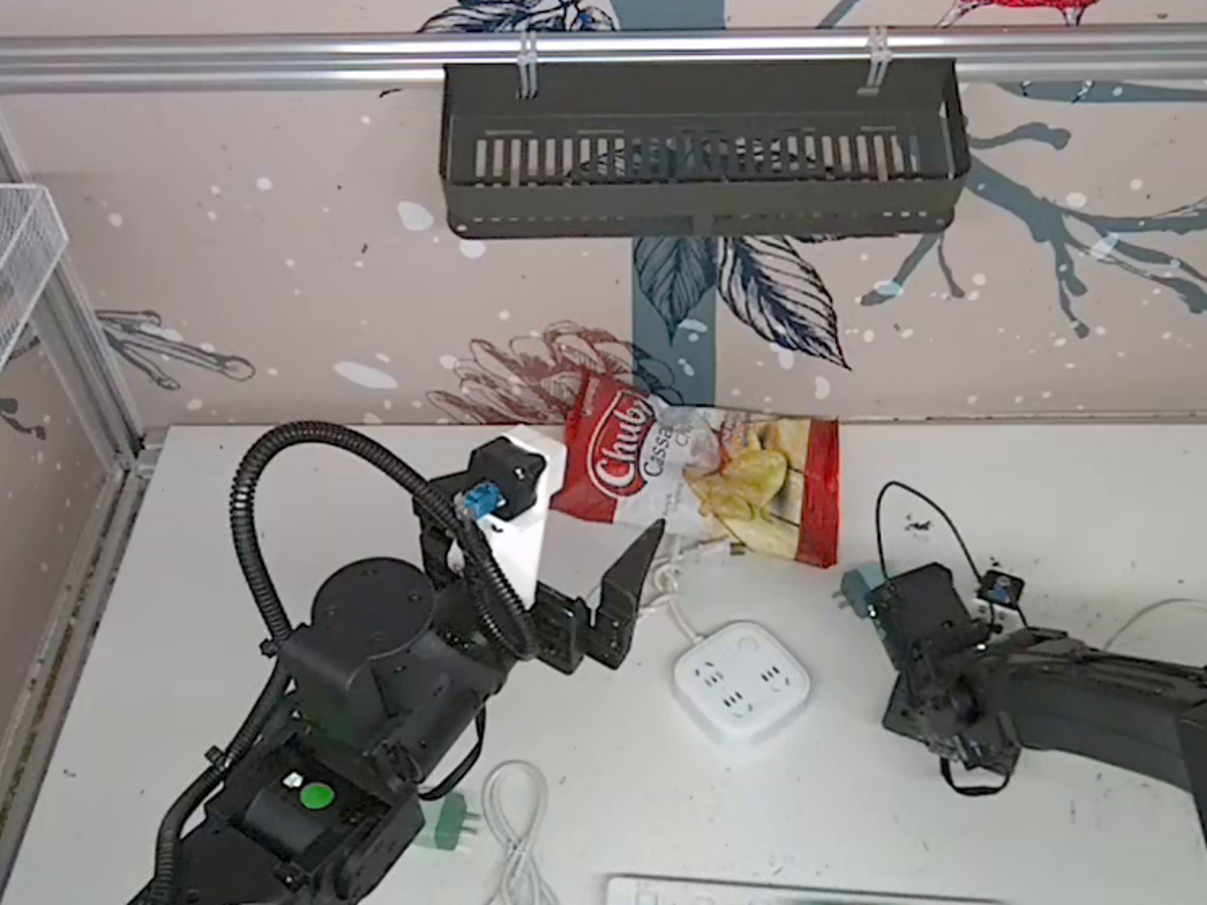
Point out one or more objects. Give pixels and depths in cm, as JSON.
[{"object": "blue strip coiled cable", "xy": [528, 897], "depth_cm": 90.3}]
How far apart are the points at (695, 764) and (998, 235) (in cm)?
57.1
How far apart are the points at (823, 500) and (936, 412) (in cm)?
21.8
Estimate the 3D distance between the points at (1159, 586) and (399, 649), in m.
0.834
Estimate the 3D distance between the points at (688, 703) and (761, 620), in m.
0.116
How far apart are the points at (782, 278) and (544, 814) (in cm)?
56.3
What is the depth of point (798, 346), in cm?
121.0
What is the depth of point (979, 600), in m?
0.925
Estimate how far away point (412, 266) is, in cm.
113.4
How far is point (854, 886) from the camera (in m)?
0.917
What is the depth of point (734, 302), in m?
1.173
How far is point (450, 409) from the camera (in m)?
1.269
